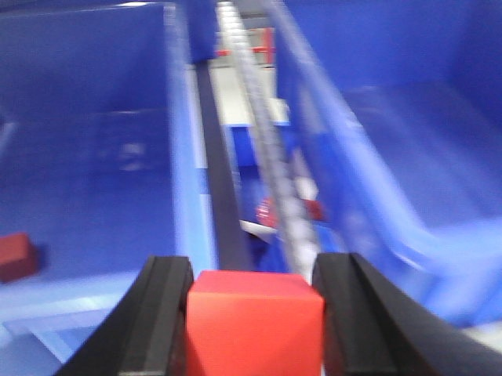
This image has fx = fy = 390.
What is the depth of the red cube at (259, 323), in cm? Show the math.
Physical span ≈ 3.2 cm
Edges: (187, 323), (321, 323)
Span in pixels = 321 - 187 = 134 px
Depth = focal length · physical span / span in pixels = 390 · 3.2 / 134 = 9.3 cm
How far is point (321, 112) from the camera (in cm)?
37.7
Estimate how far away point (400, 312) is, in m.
0.078
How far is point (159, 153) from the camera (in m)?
0.578
